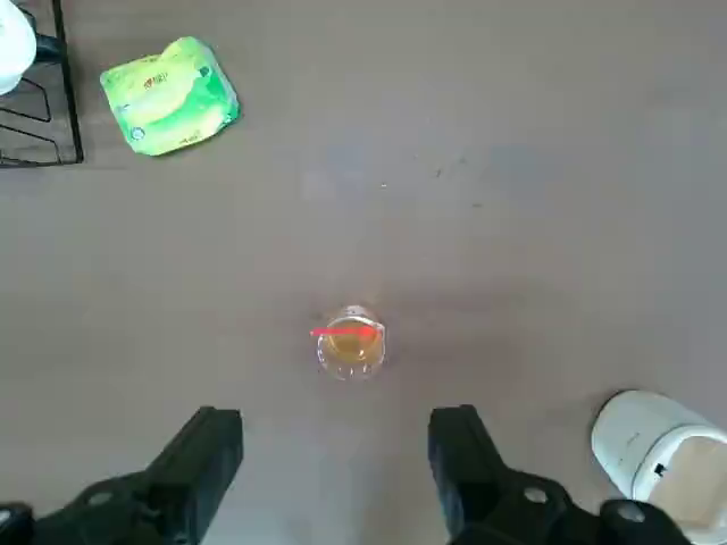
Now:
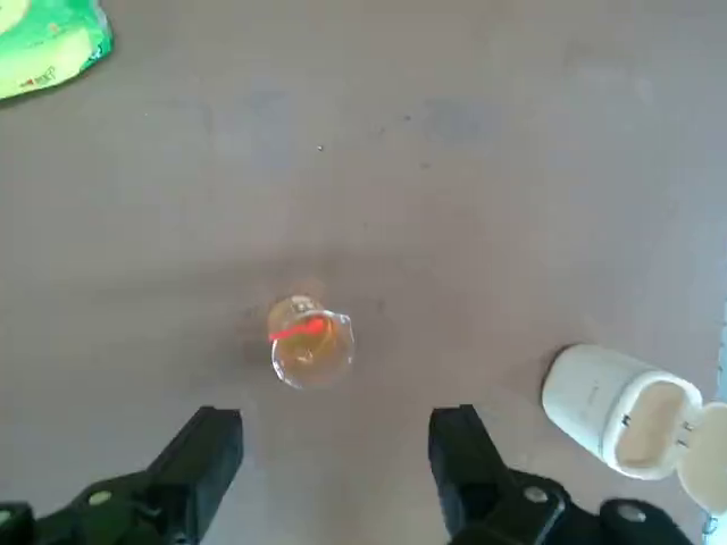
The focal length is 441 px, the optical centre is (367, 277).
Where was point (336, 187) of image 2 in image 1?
[395, 220]
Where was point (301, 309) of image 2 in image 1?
[348, 314]
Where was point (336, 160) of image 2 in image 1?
[397, 198]
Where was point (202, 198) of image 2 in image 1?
[289, 222]
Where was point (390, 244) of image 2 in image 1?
[439, 271]
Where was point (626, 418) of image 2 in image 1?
[660, 468]
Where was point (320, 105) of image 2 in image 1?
[387, 153]
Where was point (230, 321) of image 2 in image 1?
[301, 320]
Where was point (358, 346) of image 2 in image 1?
[404, 357]
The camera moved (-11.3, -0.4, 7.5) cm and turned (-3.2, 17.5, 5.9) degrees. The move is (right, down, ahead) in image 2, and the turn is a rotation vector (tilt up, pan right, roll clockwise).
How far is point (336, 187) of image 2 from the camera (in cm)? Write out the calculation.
In image 1: (395, 220)
Lens distortion: small
Without the rotation = (395, 220) rotated by (3.2, -17.5, -5.9) degrees = (250, 197)
Disparity in x = 250 - 336 = -86 px
Pixels from centre = 250 - 367 = -117 px
Depth = (focal length * move right - pixels from centre * move ahead) / disparity = (441 * (-11.3) - (-117) * 7.5) / (-86) = (-4983.3 - (-877.5)) / (-86) = -4105.8 / (-86) = 47.7 cm
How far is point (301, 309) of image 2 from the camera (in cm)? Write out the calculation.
In image 1: (348, 314)
Lens distortion: small
Without the rotation = (348, 314) rotated by (3.2, -17.5, -5.9) degrees = (210, 300)
Disparity in x = 210 - 301 = -91 px
Pixels from centre = 210 - 367 = -157 px
Depth = (focal length * move right - pixels from centre * move ahead) / disparity = (441 * (-11.3) - (-157) * 7.5) / (-91) = (-4983.3 - (-1177.5)) / (-91) = -3805.8 / (-91) = 41.8 cm
